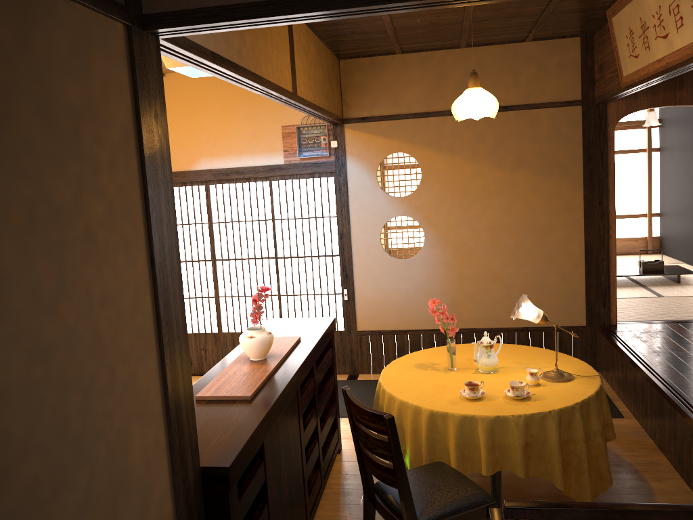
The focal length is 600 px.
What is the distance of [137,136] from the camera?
1.82m

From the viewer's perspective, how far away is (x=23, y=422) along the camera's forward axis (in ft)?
4.19

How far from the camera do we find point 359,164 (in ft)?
18.7

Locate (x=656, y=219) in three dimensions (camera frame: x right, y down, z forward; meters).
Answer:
(6.84, -0.52, 13.23)

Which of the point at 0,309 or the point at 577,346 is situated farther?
the point at 577,346

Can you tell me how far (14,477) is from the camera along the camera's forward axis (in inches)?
48.9

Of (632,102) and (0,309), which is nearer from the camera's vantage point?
(0,309)

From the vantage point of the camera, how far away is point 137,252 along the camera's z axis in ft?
5.84

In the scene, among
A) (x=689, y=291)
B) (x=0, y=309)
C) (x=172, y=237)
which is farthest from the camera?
(x=689, y=291)

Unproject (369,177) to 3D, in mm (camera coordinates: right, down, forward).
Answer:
(215, -622, 5692)

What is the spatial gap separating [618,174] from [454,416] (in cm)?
1175

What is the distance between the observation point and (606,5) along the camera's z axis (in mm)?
4280

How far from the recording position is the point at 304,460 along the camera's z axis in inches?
127

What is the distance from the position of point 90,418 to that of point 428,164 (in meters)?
4.47

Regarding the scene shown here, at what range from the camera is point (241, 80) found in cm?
290

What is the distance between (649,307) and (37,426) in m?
6.03

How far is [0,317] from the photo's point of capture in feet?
4.02

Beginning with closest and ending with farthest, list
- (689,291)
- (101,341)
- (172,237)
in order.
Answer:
(101,341) → (172,237) → (689,291)

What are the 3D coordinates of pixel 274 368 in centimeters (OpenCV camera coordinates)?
(-38, 66, 313)

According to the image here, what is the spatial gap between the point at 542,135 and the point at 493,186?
0.62 m

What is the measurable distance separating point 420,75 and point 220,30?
387 centimetres

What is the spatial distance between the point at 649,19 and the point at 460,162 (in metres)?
2.13
